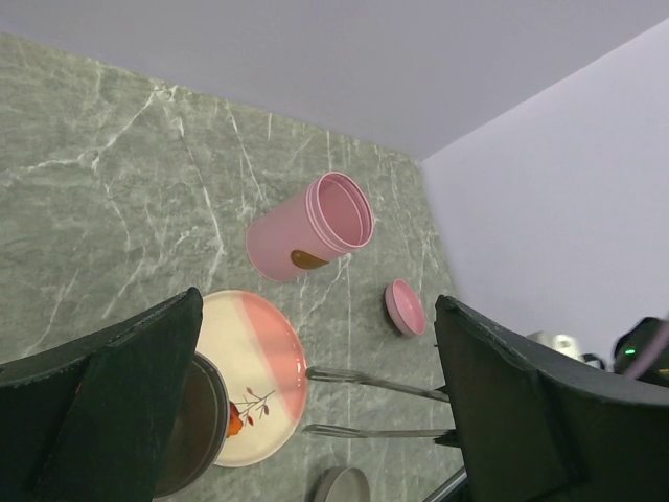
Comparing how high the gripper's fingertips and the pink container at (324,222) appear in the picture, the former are lower.
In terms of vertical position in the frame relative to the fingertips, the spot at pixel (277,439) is further down.
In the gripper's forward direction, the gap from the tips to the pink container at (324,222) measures 10.3 inches.
